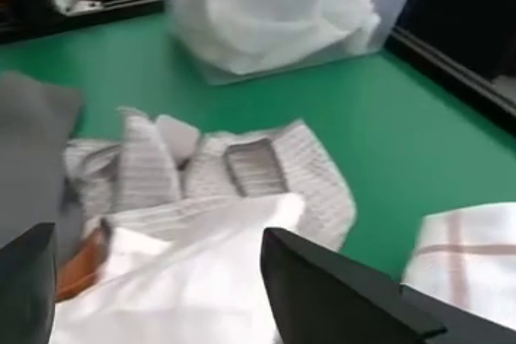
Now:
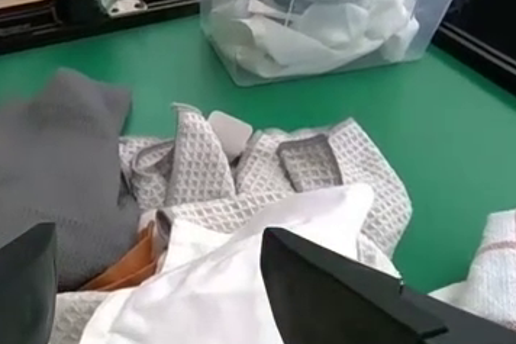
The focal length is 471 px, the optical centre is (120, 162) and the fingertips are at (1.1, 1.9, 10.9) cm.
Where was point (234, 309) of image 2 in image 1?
[158, 327]
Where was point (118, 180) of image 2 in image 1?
[60, 187]
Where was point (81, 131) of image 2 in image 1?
[24, 136]
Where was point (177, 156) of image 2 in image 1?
[122, 161]
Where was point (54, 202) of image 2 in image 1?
out of view
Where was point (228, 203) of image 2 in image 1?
[172, 209]
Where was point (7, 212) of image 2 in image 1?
out of view
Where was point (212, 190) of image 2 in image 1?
[157, 196]
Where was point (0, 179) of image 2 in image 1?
out of view
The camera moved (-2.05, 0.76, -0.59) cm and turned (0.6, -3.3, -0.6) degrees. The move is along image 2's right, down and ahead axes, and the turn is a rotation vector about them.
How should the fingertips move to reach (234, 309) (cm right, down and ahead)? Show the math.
Same point in image 1: (158, 327)
Lens distortion: small
Without the rotation = (158, 327) rotated by (-0.6, 3.3, 0.6) degrees = (184, 334)
Disparity in x = 184 - 234 = -50 px
Pixels from centre = 184 - 120 = 64 px
Depth = (focal length * move right - pixels from centre * move ahead) / disparity = (471 * (-2.05) - 64 * (-0.59)) / (-50) = (-965.55 - (-37.76)) / (-50) = -927.79 / (-50) = 18.6 cm
Right of the camera = (x - centre x) * depth / focal length = (234 - 120) * 18.6 / 471 = 4.5 cm
Down from the camera = (y - centre y) * depth / focal length = (309 - 162) * 18.6 / 471 = 5.8 cm
Offset = (right, down, depth) - fingertips = (4.5, 5.8, 18.6) - (1.1, 1.9, 10.9) = (3.4, 3.9, 7.7) cm
Between the fingers? no
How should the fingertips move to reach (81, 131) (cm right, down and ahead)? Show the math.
Same point in image 1: (24, 136)
Lens distortion: small
Without the rotation = (24, 136) rotated by (-0.6, 3.3, 0.6) degrees = (52, 140)
Disparity in x = 52 - 81 = -29 px
Pixels from centre = 52 - 120 = -68 px
Depth = (focal length * move right - pixels from centre * move ahead) / disparity = (471 * (-2.05) - (-68) * (-0.59)) / (-29) = (-965.55 - 40.12) / (-29) = -1005.67 / (-29) = 34.7 cm
Right of the camera = (x - centre x) * depth / focal length = (81 - 120) * 34.7 / 471 = -2.9 cm
Down from the camera = (y - centre y) * depth / focal length = (131 - 162) * 34.7 / 471 = -2.3 cm
Offset = (right, down, depth) - fingertips = (-2.9, -2.3, 34.7) - (1.1, 1.9, 10.9) = (-4.0, -4.2, 23.8) cm
Between the fingers? no
